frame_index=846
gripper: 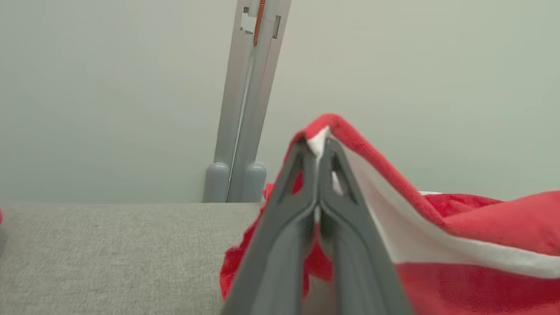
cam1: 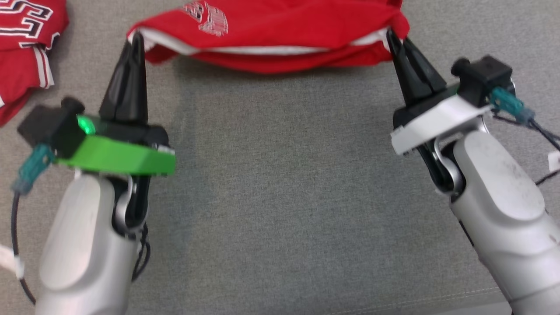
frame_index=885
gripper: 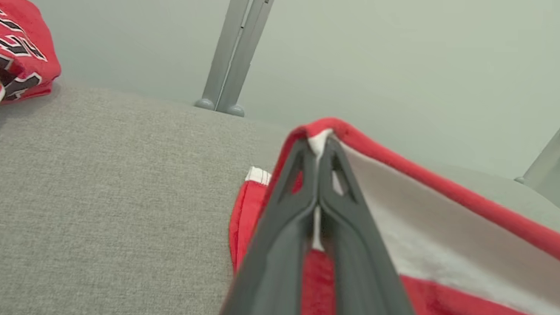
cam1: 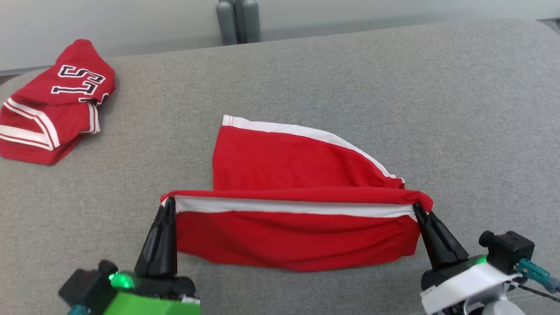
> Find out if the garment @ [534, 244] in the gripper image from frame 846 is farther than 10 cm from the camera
yes
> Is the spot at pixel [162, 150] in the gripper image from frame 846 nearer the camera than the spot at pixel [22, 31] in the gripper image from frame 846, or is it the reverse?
It looks like the spot at pixel [22, 31] in the gripper image from frame 846 is nearer.
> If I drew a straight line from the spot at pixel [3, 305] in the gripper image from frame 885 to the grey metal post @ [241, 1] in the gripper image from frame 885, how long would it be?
Close to 60.1 cm.
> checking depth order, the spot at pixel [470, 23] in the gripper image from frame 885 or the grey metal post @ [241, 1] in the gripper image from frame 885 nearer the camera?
Going with the grey metal post @ [241, 1] in the gripper image from frame 885.
